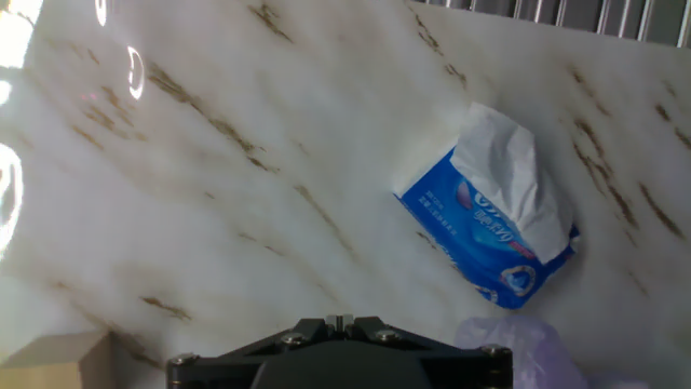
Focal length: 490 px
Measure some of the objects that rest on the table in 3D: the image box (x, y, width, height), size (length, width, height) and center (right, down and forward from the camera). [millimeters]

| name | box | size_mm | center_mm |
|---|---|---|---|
| blue tissue pack | [397, 150, 177, 159] | [137, 72, 54] | [107, 29, 406] |

